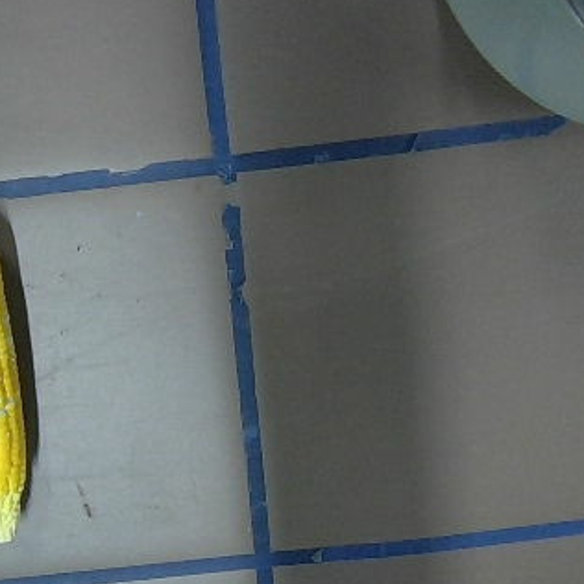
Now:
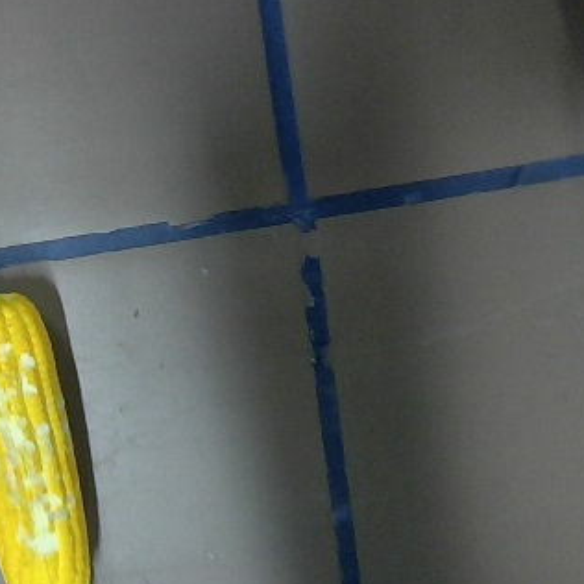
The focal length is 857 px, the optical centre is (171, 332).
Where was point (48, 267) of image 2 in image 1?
[4, 203]
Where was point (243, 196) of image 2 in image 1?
[173, 150]
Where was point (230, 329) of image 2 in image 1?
[158, 266]
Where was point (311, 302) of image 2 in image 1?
[230, 245]
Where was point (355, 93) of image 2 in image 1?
[271, 65]
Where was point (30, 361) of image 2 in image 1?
out of view
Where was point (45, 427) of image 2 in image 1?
out of view
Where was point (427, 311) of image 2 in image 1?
[329, 258]
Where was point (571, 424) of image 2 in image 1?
[452, 364]
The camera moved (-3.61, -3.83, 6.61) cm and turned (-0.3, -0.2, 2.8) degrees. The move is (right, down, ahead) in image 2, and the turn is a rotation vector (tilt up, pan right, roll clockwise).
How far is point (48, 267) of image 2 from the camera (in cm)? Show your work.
Match in image 1: (4, 203)
Lens distortion: small
Corrected for the turn = (4, 203) rotated by (0.3, 0.2, -2.8) degrees = (1, 207)
Disparity in y = 207 - 267 = -60 px
Pixels from centre = 207 - 332 = -125 px
Depth = (focal length * move down - pixels from centre * move ahead) / disparity = (857 * (-3.83) - (-125) * 6.61) / (-60) = (-3282.31 - (-826.25)) / (-60) = -2456.06 / (-60) = 40.9 cm
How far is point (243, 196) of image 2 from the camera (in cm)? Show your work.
Match in image 1: (173, 150)
Lens distortion: small
Corrected for the turn = (173, 150) rotated by (0.3, 0.2, -2.8) degrees = (167, 145)
Disparity in x = 167 - 243 = -76 px
Pixels from centre = 167 - 171 = -4 px
Depth = (focal length * move right - pixels from centre * move ahead) / disparity = (857 * (-3.61) - (-4) * 6.61) / (-76) = (-3093.77 - (-26.44)) / (-76) = -3067.33 / (-76) = 40.4 cm
